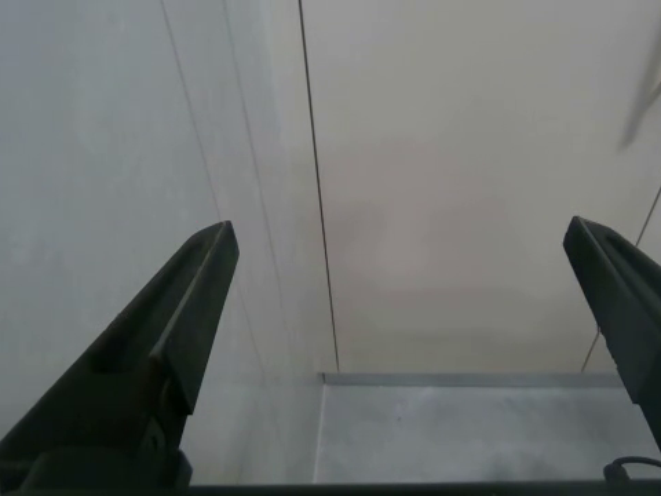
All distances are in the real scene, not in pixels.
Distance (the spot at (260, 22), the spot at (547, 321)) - 21 inches.
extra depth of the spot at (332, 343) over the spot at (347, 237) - 5 inches.
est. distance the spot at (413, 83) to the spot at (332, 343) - 16 inches.
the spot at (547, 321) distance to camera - 25 inches.
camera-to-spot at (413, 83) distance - 17 inches.
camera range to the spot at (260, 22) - 15 inches.
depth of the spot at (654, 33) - 15 inches.
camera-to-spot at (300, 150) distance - 19 inches.
